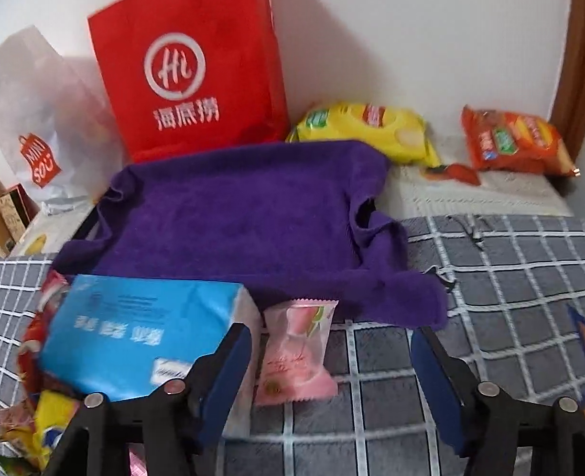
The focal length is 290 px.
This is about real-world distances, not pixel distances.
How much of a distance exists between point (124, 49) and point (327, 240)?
0.34 metres

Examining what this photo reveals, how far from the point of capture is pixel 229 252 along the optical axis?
0.26m

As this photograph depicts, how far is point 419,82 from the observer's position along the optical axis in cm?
36.3

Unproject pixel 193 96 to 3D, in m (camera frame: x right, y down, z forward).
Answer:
(-0.123, -0.169, 0.312)

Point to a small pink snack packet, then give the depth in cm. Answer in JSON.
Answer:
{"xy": [298, 359], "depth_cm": 16.3}

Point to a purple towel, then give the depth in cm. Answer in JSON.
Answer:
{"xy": [248, 220], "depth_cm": 29.1}

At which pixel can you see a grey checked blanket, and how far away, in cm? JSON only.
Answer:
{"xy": [516, 272], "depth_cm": 19.9}

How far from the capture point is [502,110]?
356mm

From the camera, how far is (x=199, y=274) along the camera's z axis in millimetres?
244

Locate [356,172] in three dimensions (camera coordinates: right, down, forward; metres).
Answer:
(0.060, -0.064, 0.274)

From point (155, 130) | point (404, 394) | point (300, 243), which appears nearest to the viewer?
point (404, 394)

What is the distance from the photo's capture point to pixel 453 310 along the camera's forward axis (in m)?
0.19

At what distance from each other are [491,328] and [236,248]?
0.725 ft

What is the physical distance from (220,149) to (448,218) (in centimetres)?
27.4

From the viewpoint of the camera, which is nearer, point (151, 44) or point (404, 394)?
point (404, 394)

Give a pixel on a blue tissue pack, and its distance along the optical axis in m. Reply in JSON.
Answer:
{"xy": [143, 335], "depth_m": 0.144}

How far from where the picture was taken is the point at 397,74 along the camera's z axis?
0.36 m

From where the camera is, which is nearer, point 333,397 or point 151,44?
point 333,397

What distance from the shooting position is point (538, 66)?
0.932 feet

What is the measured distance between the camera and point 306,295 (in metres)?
0.19

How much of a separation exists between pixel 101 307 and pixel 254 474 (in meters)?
0.14
